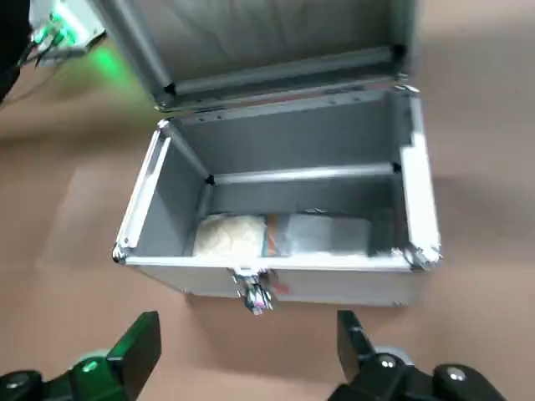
| Euclidean distance to the small chrome latch from fingertips | 0.078 metres |
